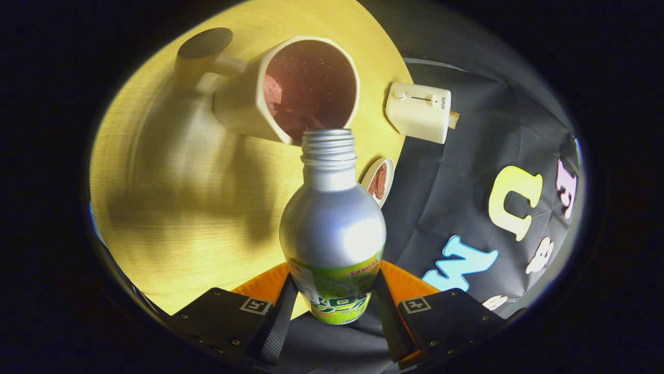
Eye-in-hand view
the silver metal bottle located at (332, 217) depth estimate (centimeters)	7.8
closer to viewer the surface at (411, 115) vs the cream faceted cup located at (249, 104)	cream faceted cup located at (249, 104)
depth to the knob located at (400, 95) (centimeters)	34.9
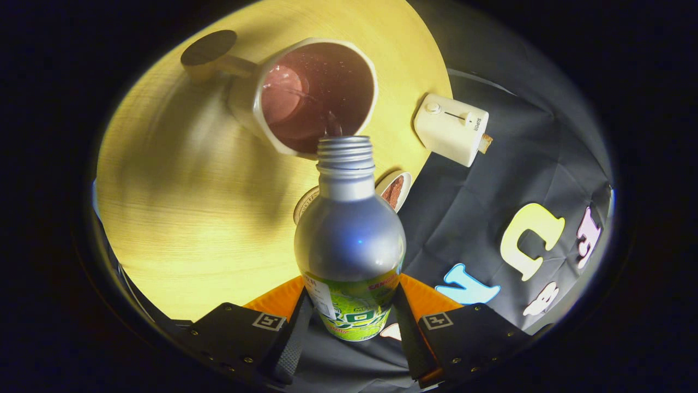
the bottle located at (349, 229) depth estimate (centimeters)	7.9
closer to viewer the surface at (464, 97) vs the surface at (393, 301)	surface at (393, 301)
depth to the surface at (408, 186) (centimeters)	57.3
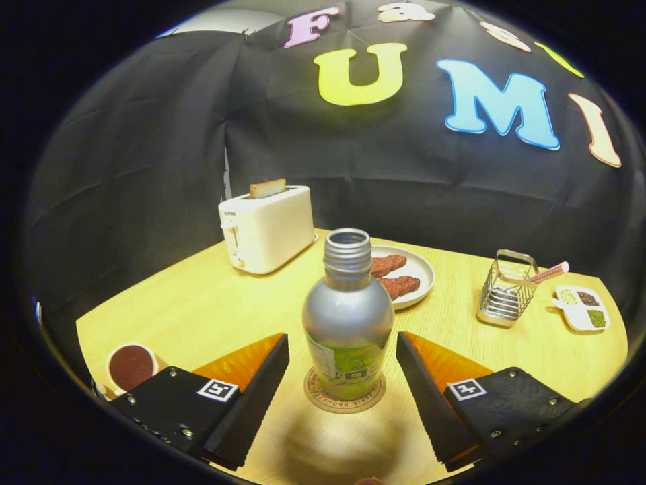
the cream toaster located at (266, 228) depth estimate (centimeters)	43.1
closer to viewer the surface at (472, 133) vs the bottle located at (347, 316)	bottle located at (347, 316)
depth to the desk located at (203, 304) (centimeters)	36.0
